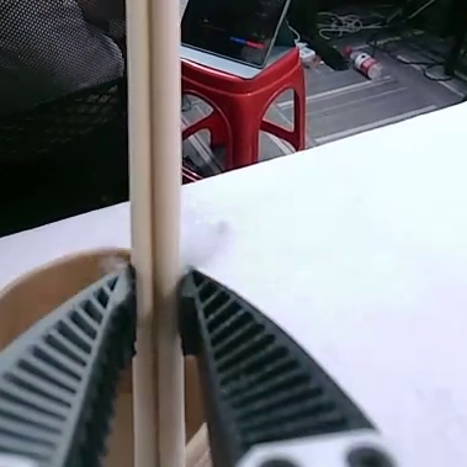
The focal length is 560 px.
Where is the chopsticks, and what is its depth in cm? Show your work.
Location: (152, 65)
Edges: (129, 176), (180, 175)
Apparent size = √((180 - 129)² + (176 - 175)²) = 51 px
Physical size ≈ 1.2 cm
Distance from the camera = focal length · physical size / apparent size = 560 · 1.2 / 51 = 13.2 cm
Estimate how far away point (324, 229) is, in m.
0.43
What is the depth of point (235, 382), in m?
0.10
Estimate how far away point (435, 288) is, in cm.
38.7
